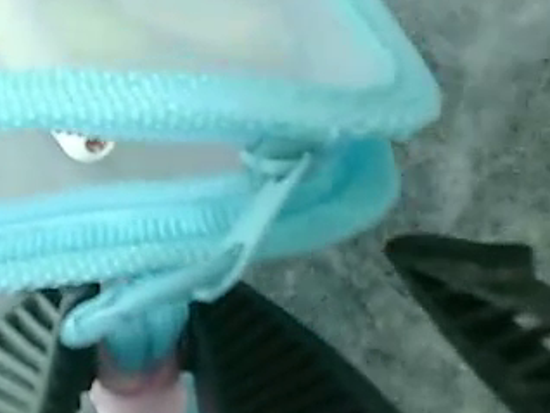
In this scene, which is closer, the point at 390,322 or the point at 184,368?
the point at 184,368

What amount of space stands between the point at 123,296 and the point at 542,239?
0.475 ft

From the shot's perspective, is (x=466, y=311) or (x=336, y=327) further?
(x=336, y=327)

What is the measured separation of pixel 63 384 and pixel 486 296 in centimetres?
5.9

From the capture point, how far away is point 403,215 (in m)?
0.222

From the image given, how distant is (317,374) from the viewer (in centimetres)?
9.9

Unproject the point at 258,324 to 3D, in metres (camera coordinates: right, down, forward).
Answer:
(-0.002, 0.016, 0.111)

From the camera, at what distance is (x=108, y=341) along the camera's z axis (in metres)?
0.113

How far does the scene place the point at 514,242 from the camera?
0.732ft

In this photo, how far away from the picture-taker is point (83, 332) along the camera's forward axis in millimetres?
107

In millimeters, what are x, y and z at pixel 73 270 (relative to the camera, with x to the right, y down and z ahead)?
(-27, 9, 104)

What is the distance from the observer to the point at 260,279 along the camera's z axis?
0.719 feet

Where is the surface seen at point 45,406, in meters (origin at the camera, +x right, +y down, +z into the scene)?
(-0.027, 0.024, 0.093)

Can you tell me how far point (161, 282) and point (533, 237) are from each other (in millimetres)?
140

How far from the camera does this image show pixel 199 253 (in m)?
0.109

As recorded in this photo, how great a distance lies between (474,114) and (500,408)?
0.079m

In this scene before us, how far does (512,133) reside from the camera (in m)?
0.226

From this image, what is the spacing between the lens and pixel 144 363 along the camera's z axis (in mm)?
117

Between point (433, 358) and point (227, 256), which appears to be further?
point (433, 358)

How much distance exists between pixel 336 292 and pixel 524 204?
0.057 m
